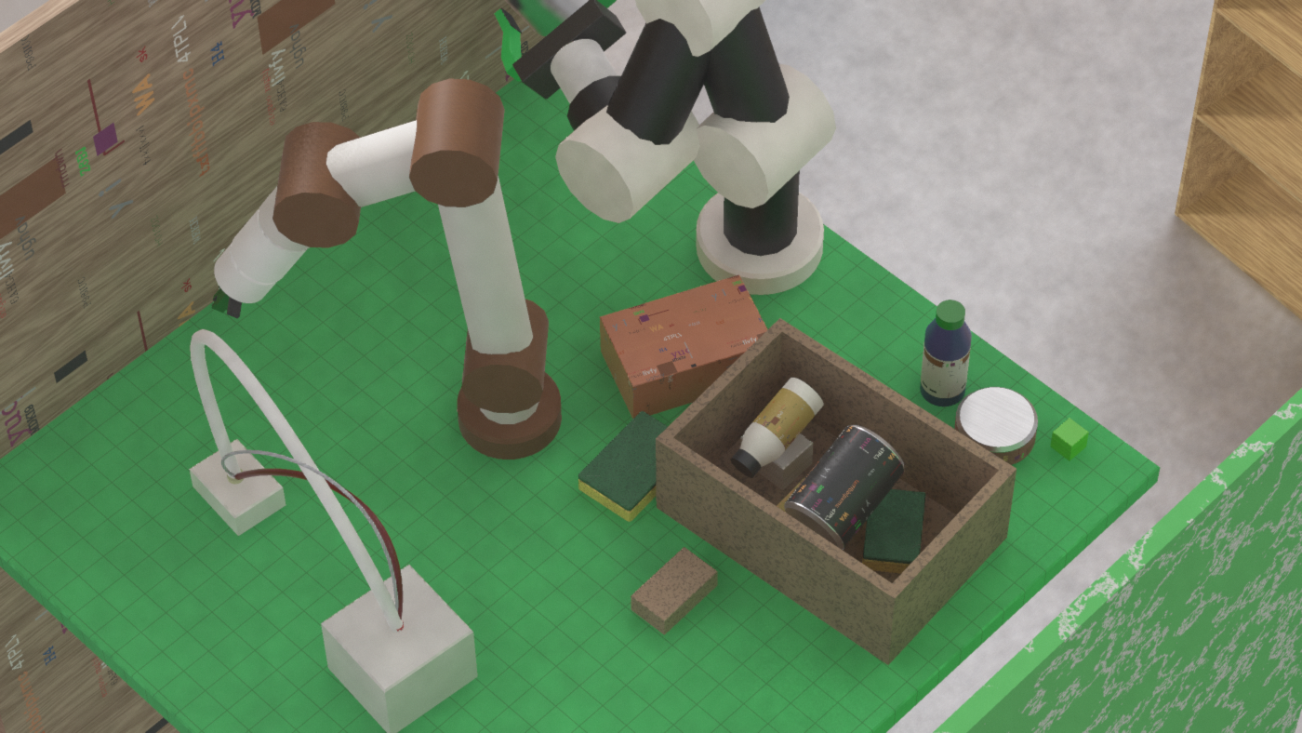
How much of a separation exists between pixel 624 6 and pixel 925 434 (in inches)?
76.68

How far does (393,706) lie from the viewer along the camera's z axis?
10.272ft

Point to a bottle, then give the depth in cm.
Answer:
[777,426], 328.7 cm

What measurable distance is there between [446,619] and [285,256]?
38.7 centimetres

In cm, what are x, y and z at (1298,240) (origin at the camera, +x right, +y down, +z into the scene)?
(95.4, -18.6, 476.6)

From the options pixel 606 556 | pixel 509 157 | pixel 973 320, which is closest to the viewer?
pixel 606 556

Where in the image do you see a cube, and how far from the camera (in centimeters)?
(1069, 439), 334.9 centimeters

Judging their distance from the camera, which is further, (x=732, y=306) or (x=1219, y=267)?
(x=1219, y=267)

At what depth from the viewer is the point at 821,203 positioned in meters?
4.83

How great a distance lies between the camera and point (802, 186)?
15.896 ft

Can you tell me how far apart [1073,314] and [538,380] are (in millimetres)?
1597

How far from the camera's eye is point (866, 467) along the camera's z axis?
3.20 metres

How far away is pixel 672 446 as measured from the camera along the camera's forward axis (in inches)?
127.25

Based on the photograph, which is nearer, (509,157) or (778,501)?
(778,501)

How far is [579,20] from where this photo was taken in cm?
343.4

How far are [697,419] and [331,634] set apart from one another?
0.43m

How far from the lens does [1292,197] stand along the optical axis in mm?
4816

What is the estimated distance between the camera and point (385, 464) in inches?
132.64

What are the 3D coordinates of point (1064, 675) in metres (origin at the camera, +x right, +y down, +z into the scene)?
(0.353, 0.264, 2.759)
